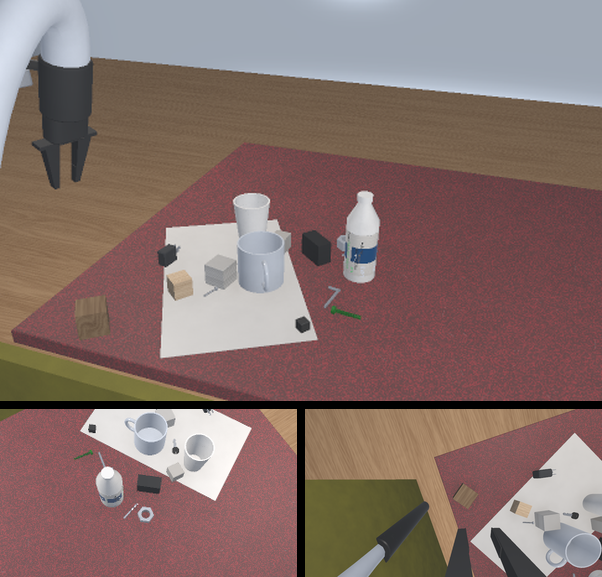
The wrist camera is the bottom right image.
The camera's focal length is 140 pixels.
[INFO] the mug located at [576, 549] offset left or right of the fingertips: right 34.0 cm
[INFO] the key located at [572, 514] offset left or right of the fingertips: right 34.4 cm
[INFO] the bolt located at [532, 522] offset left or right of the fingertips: right 22.0 cm
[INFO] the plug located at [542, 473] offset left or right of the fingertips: right 22.5 cm
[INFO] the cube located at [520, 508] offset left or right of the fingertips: right 16.8 cm
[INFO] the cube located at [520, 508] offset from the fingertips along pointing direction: 22.8 cm
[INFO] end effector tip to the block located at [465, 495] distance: 23.4 cm
